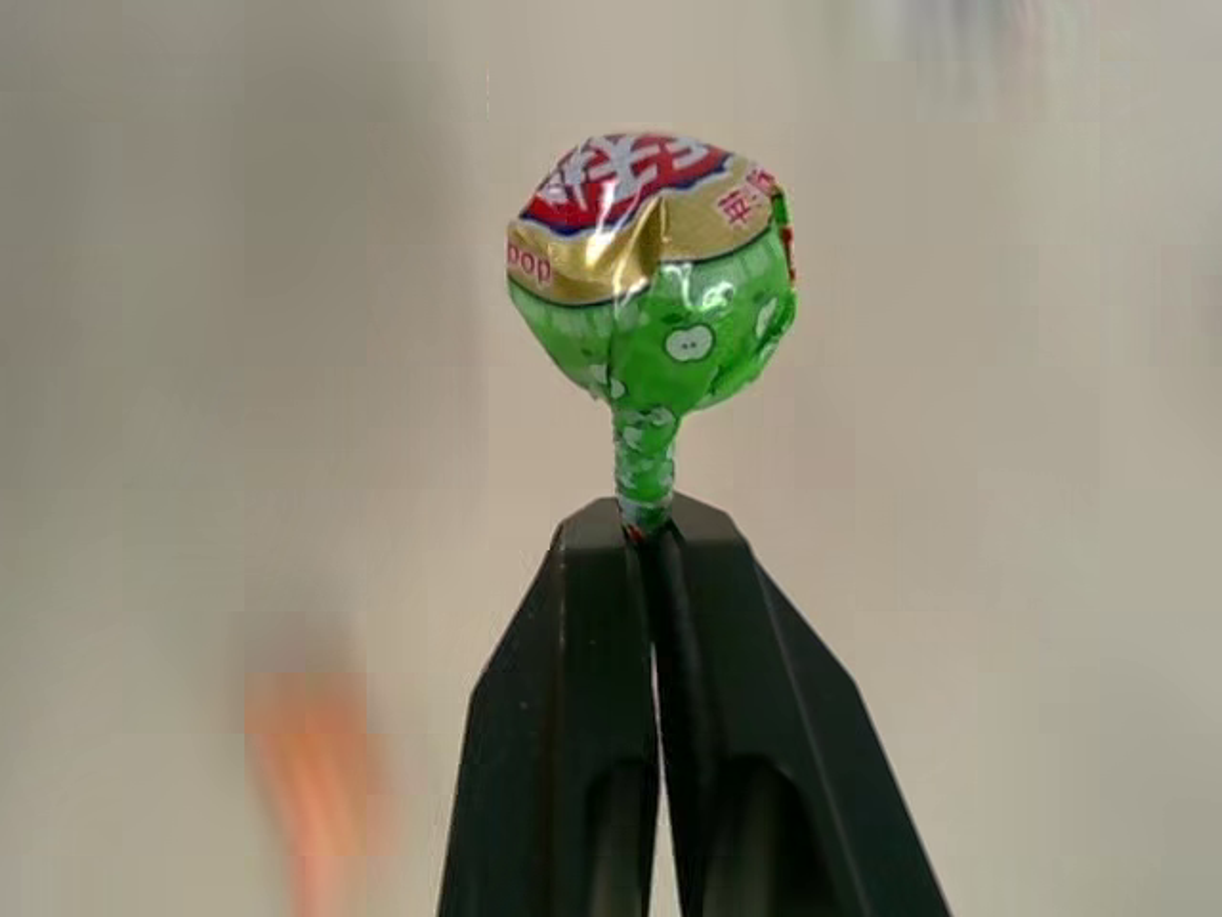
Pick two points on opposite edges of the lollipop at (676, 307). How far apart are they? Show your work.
True size ≈ 2.6 cm
Endpoints: (559, 366), (789, 251)
Size in the image = √((789 - 559)² + (366 - 251)²) = 257 px
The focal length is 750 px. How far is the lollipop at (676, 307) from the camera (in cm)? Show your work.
Depth = focal length · true size / size in the image = 750 · 2.6 / 257 = 7.6 cm
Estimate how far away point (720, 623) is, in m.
0.07
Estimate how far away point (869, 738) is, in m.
0.06
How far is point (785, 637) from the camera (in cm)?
6.9
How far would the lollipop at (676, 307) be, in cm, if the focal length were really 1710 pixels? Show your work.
Depth = focal length · true size / size in the image = 1710 · 2.6 / 257 = 17.3 cm
